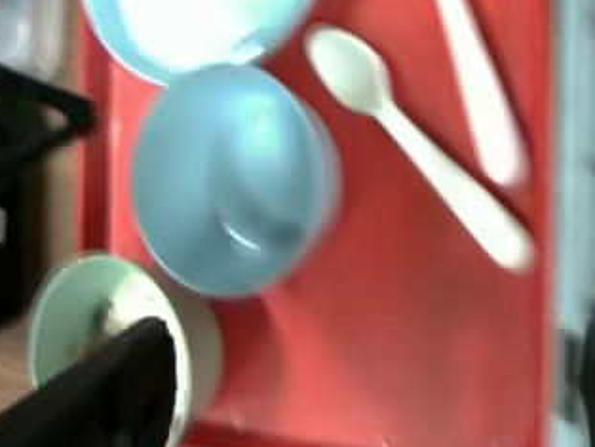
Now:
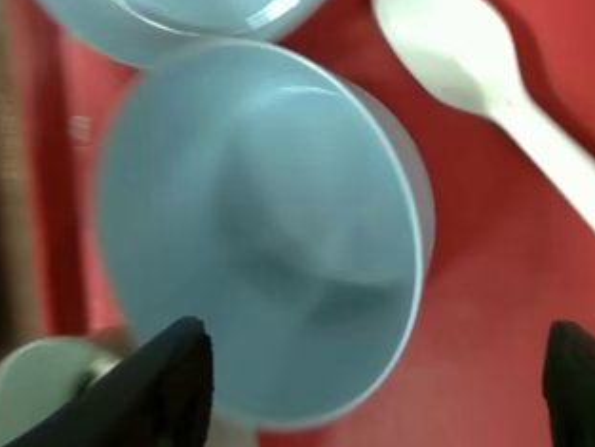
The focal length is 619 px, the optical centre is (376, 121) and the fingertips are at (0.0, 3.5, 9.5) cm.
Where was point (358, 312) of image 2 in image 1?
[291, 240]
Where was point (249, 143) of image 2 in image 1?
[230, 134]
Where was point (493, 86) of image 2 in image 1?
[374, 97]
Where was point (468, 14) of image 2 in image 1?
[361, 55]
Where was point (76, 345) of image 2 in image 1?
[112, 261]
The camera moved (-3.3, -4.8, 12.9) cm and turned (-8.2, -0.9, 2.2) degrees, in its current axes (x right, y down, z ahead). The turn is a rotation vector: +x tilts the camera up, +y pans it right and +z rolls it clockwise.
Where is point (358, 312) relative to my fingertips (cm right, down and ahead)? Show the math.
Same point in image 1: (291, 240)
Lens distortion: small
Corrected for the turn = (291, 240) rotated by (8.2, 0.9, -2.2) degrees = (305, 153)
Shift in y = 153 - 312 = -159 px
Pixels from centre = 153 - 121 = 32 px
Depth = (focal length · move down - pixels from centre · move ahead) / shift = (619 · (-4.8) - 32 · 12.9) / (-159) = (-2971.2 - 412.8) / (-159) = -3384 / (-159) = 21.3 cm
Right of the camera = (x - centre x) · depth / focal length = (358 - 376) · 21.3 / 619 = -0.6 cm
Down from the camera = (y - centre y) · depth / focal length = (312 - 121) · 21.3 / 619 = 6.6 cm
From the fingertips = (right, down, depth) - fingertips = (-0.6, 6.6, 21.3) - (0.0, 3.5, 9.5) = (-0.6, 3.1, 11.8) cm
Between the fingers? no
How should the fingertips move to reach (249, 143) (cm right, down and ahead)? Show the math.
Same point in image 1: (230, 134)
Lens distortion: small
Corrected for the turn = (230, 134) rotated by (8.2, 0.9, -2.2) degrees = (238, 51)
Shift in y = 51 - 143 = -92 px
Pixels from centre = 51 - 121 = -70 px
Depth = (focal length · move down - pixels from centre · move ahead) / shift = (619 · (-4.8) - (-70) · 12.9) / (-92) = (-2971.2 - (-903)) / (-92) = -2068.2 / (-92) = 22.5 cm
Right of the camera = (x - centre x) · depth / focal length = (249 - 376) · 22.5 / 619 = -4.6 cm
Down from the camera = (y - centre y) · depth / focal length = (143 - 121) · 22.5 / 619 = 0.8 cm
From the fingertips = (right, down, depth) - fingertips = (-4.6, 0.8, 22.5) - (0.0, 3.5, 9.5) = (-4.6, -2.7, 13.0) cm
Between the fingers? no
